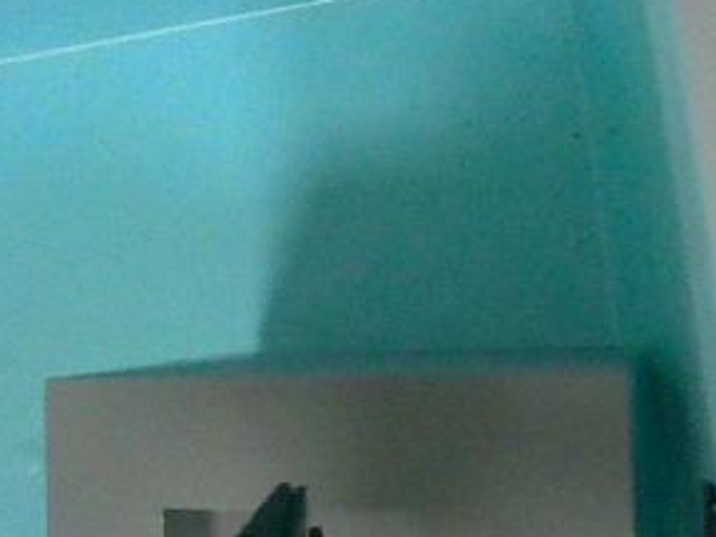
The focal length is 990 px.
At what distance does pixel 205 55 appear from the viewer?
10.13 inches

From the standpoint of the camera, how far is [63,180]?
0.261 m

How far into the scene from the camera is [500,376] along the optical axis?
14.9 centimetres

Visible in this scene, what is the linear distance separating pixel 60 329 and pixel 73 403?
94 mm

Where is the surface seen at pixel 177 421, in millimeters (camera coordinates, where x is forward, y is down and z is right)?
(159, 24, -29)

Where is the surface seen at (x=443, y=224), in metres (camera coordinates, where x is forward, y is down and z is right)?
(0.237, -0.010, 0.021)

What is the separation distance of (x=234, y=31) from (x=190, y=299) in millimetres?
70

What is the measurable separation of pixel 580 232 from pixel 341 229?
0.187 ft

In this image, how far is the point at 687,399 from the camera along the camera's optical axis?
0.447ft

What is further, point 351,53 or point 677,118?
point 351,53

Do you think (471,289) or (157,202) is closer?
(471,289)

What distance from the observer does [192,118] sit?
255mm

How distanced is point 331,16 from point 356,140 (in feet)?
0.110

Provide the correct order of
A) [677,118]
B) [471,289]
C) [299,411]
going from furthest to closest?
[471,289] > [299,411] > [677,118]

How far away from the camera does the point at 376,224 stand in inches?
9.46

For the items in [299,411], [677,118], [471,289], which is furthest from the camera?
[471,289]

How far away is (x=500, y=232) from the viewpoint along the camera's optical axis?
233mm

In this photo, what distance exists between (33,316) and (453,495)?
14.7cm

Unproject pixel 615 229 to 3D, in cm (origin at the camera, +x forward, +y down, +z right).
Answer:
(22.2, -0.9, 5.8)

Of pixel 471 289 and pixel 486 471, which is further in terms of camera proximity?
pixel 471 289

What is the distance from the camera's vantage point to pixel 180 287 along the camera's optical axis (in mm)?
248

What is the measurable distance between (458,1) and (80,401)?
139 mm

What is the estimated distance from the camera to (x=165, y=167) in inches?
10.03
